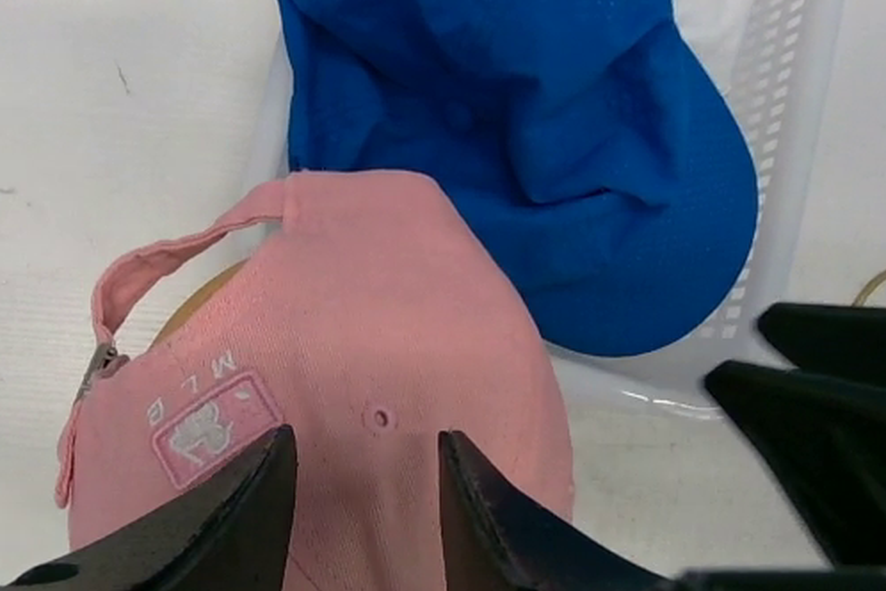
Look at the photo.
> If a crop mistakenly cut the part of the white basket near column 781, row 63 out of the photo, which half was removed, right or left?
Right.
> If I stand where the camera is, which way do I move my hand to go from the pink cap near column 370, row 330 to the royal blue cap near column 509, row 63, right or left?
Right.
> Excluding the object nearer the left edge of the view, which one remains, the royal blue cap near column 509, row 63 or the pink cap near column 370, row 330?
The royal blue cap.
